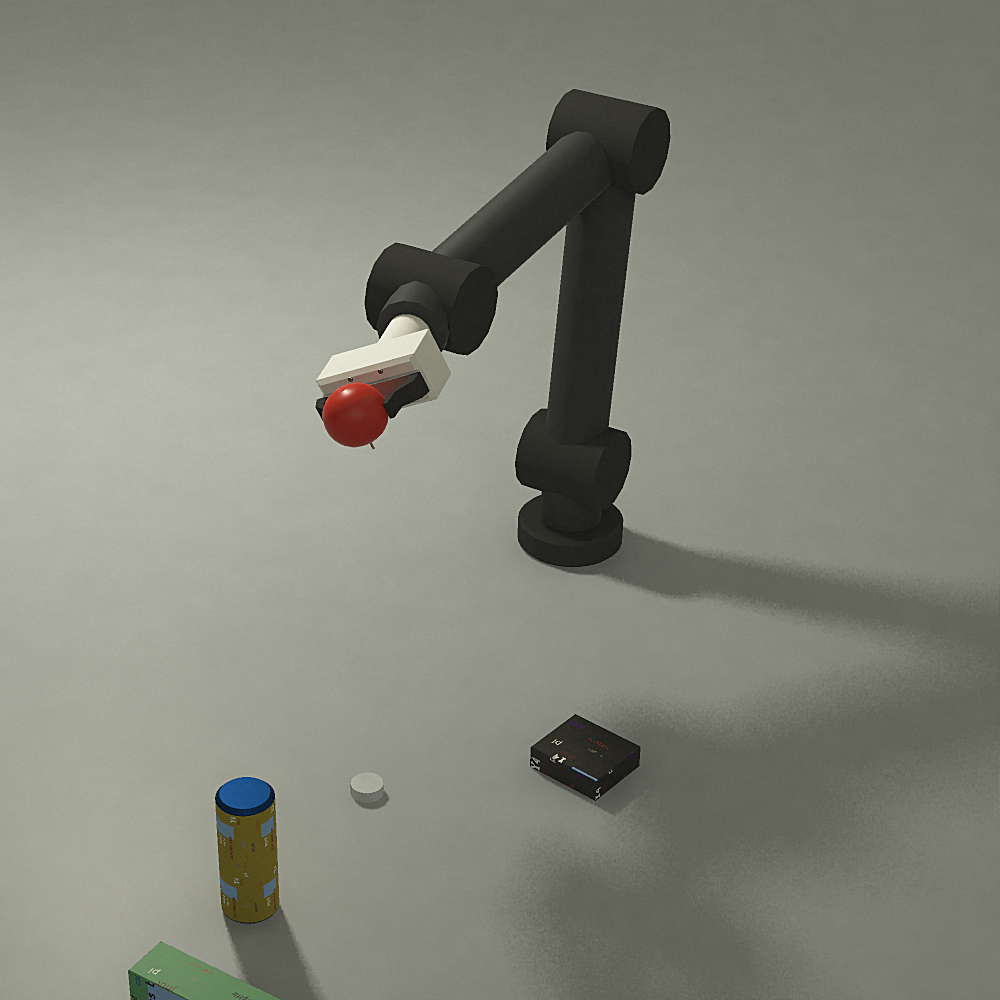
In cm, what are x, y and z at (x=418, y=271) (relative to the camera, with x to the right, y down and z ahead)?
(-8.2, -23.1, 211.0)

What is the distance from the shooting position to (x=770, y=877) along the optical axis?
1.98 m

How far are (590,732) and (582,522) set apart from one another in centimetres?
37.6

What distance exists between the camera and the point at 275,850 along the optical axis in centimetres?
188.0

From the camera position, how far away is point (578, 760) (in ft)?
6.82

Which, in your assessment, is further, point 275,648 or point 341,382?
point 275,648

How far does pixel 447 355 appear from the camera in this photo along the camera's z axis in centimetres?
289.2

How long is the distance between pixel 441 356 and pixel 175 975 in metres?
0.63

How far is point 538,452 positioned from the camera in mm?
2393

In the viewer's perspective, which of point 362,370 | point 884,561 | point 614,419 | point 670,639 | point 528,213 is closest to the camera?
point 362,370

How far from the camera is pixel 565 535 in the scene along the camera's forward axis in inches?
95.55

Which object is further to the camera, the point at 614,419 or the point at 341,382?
the point at 614,419

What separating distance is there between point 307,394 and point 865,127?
1.38 m

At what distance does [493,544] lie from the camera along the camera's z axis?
247.2 centimetres

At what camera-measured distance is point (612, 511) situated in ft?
8.12

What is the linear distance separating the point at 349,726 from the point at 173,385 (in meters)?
0.80

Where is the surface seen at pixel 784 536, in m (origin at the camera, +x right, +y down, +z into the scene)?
(0.341, 0.044, 2.503)

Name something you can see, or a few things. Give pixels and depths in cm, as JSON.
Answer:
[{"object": "box", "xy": [585, 756], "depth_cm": 208.5}]
